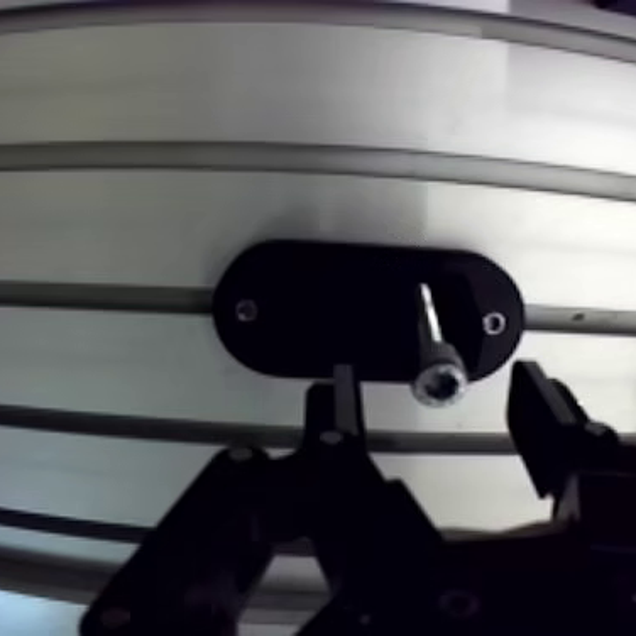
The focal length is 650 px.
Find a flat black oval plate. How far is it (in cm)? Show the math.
Pixel: (320, 305)
Opposite edges: (213, 305), (524, 321)
Size in the image = sqrt((524 - 213)^2 + (321 - 305)^2) = 311 px
Actual size ≈ 10.4 cm
Distance from the camera = focal length * actual size / size in the image = 650 * 10.4 / 311 = 21.7 cm
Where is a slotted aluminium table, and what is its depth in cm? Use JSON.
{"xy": [32, 104], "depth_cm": 20.0}
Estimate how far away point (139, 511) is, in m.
0.245
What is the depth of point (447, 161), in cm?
21.1
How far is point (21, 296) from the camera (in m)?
0.224
